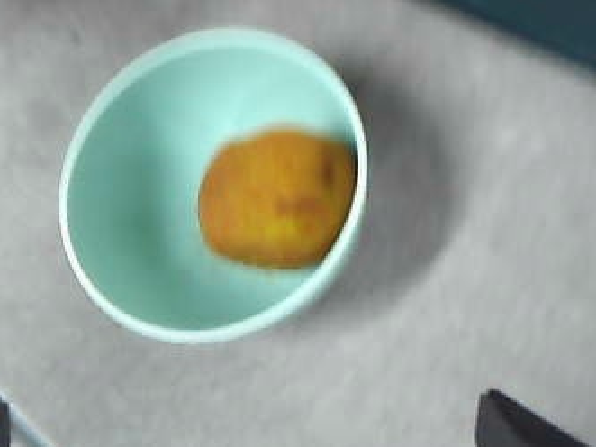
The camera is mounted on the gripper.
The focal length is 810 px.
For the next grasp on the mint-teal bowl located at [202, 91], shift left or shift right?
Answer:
left
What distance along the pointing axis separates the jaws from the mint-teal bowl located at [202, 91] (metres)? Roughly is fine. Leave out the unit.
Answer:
0.22
